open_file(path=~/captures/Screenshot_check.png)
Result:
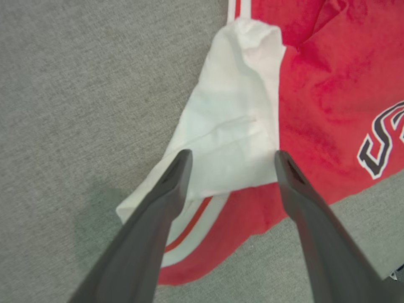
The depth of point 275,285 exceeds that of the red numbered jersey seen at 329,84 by 0.033 m.
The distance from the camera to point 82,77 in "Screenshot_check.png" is 0.124 m.
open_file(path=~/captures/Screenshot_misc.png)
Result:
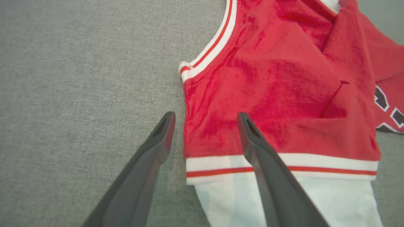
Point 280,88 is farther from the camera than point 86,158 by 0.032 m.
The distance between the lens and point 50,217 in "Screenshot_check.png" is 0.132 m.
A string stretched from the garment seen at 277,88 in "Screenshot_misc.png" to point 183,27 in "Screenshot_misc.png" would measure 0.120 m.
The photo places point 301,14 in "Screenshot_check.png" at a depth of 0.121 m.
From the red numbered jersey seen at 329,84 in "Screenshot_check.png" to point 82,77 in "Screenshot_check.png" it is 0.148 m.
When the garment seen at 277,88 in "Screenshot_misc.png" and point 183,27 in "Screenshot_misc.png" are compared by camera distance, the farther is point 183,27 in "Screenshot_misc.png".
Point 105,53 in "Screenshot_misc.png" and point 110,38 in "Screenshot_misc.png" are 0.020 m apart.
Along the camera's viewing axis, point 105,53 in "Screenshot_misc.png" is 0.146 m out.
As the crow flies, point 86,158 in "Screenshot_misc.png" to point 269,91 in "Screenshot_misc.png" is 0.158 m.
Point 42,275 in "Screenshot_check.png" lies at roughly 0.137 m from the camera.
